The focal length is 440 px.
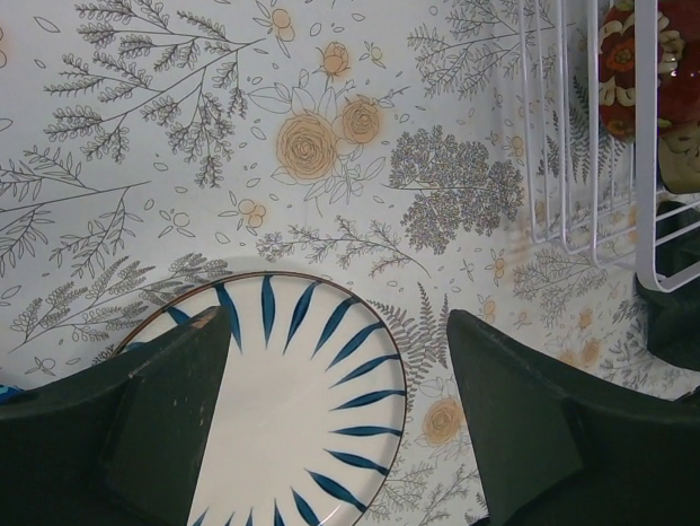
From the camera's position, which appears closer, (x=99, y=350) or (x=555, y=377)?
(x=555, y=377)

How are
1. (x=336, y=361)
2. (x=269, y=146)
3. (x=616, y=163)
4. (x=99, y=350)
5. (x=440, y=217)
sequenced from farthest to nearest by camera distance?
1. (x=616, y=163)
2. (x=440, y=217)
3. (x=336, y=361)
4. (x=269, y=146)
5. (x=99, y=350)

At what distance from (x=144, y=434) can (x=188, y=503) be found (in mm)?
39

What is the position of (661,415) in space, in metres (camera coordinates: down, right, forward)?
(0.021, 0.044, 0.062)

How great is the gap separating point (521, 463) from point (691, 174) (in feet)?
1.377

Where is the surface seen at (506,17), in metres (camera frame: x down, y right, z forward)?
(-0.180, 0.115, 0.325)

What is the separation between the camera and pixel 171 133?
0.751 feet

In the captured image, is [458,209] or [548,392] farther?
[458,209]

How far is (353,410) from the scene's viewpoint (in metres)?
0.301

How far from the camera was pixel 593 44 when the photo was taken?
256mm

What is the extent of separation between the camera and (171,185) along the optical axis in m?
0.233

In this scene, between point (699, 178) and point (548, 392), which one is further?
point (699, 178)

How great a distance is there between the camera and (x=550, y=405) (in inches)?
3.08

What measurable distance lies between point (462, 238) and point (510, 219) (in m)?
0.051

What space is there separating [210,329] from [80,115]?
0.149 m

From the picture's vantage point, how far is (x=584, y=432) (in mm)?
68

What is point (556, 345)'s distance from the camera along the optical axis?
1.348 ft

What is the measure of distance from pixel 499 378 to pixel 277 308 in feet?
0.587

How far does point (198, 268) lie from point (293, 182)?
0.245ft

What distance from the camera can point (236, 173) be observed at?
248 millimetres

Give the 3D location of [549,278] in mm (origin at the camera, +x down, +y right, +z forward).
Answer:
(13, 176, 392)

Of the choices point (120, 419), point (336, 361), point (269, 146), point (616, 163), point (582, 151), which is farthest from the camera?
point (616, 163)

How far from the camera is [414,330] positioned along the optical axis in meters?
0.327
